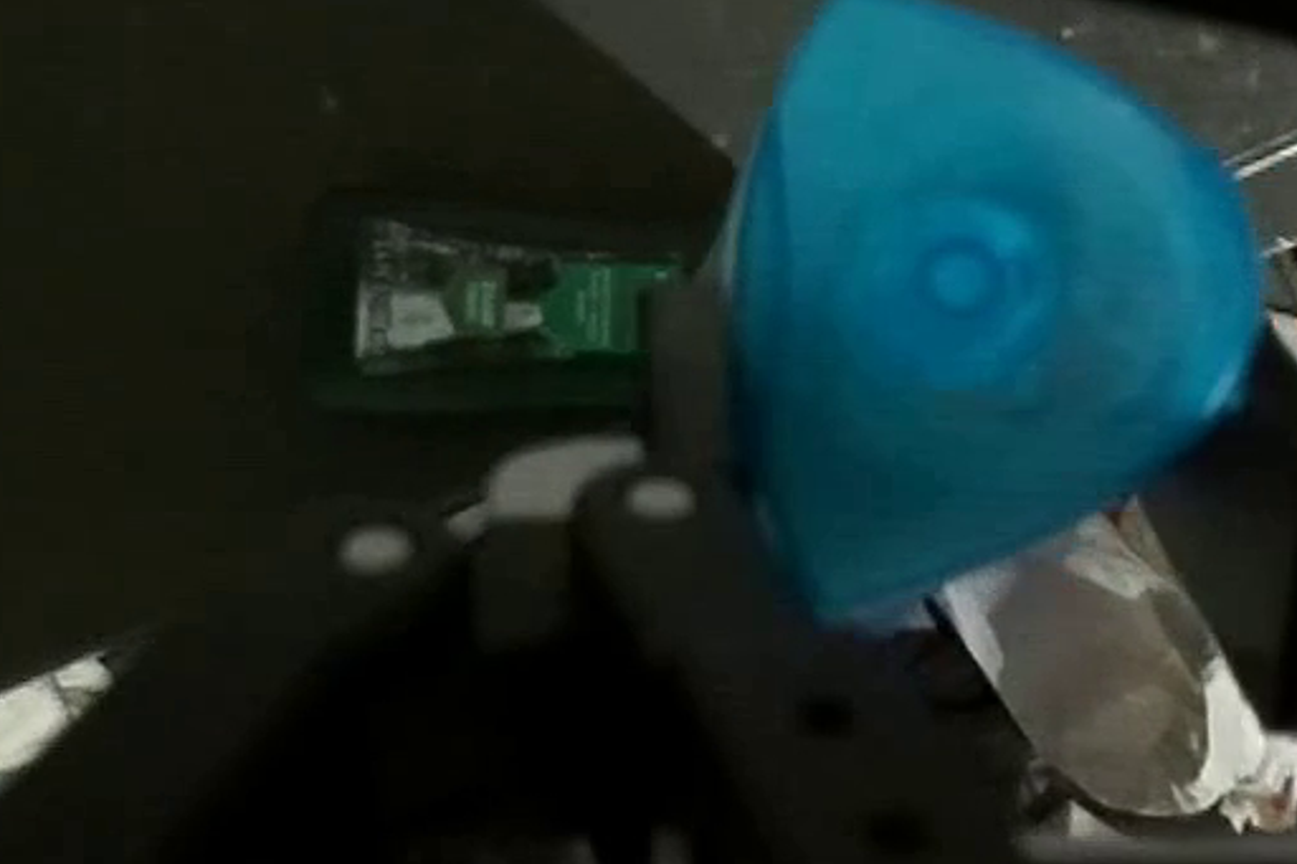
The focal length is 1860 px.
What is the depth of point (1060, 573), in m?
1.141
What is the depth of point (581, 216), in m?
0.398
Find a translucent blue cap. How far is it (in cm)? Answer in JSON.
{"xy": [986, 262], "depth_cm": 14.8}
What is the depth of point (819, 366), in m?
0.149
